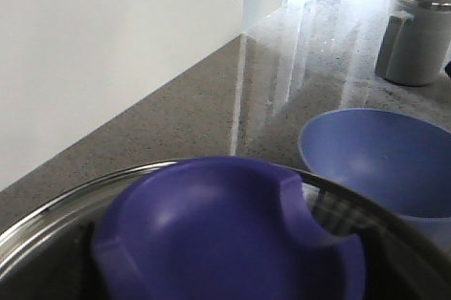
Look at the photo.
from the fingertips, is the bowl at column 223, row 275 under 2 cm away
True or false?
True

